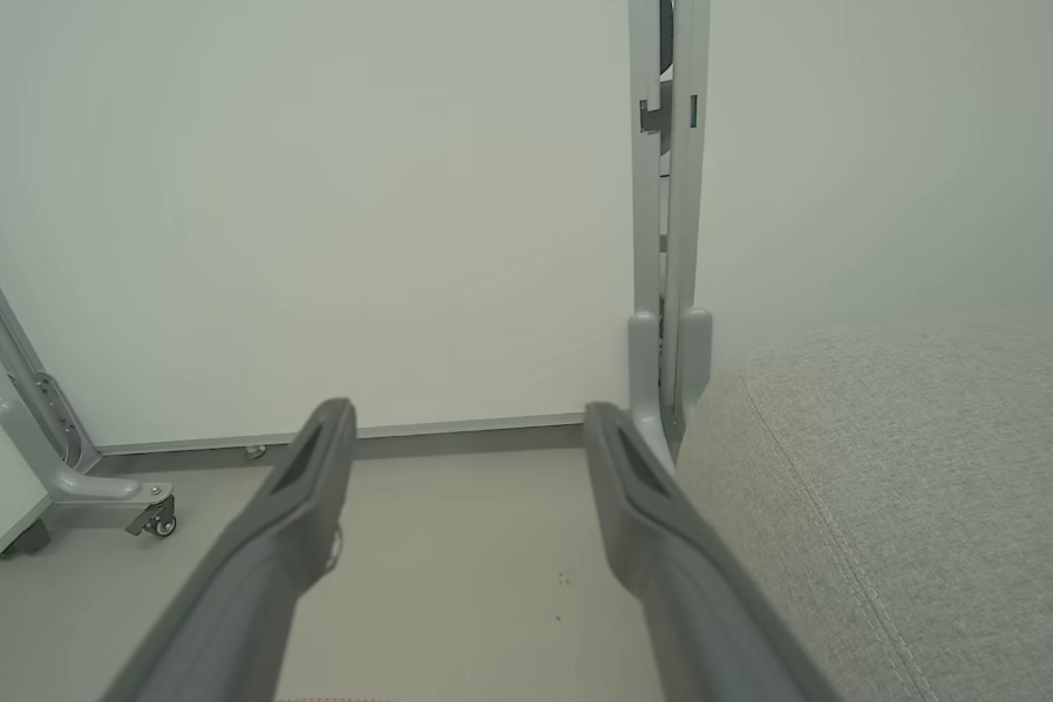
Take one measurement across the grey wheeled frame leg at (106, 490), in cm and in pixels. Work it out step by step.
Real span ≈ 27.8 cm
Edge pixels: (11, 438), (175, 528)
Apparent span = √((175 - 11)² + (528 - 438)²) = 187 px
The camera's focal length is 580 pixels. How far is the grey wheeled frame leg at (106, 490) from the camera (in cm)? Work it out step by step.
Depth = focal length · real span / apparent span = 580 · 27.8 / 187 = 86.2 cm
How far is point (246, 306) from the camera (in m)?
0.847
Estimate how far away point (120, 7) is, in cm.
66.4
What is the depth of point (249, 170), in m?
0.746
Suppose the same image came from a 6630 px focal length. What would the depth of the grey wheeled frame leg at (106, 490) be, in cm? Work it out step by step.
Depth = focal length · real span / apparent span = 6630 · 27.8 / 187 = 985.6 cm
